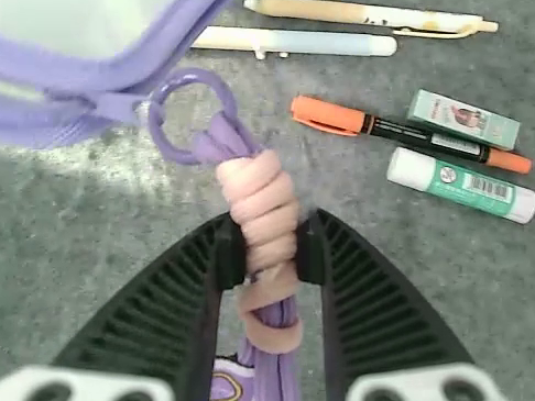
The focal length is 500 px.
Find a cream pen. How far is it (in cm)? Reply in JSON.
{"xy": [371, 14], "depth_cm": 28.1}
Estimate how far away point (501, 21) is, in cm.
29.1
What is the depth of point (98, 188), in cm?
27.7
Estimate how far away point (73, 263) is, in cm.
27.6
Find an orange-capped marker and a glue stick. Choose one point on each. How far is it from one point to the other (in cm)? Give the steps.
Orange-capped marker: pixel (410, 133), depth ≈ 27.6 cm
Glue stick: pixel (461, 185), depth ≈ 26.8 cm
Difference in the image plane ≈ 3.8 cm
Depth difference = 27.6 − 26.8 = 0.8 cm
Distance = √(difference in the image plane² + depth difference²) = √(3.8² + 0.8²) = 3.9 cm
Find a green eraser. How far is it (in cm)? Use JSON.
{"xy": [463, 118], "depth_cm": 27.0}
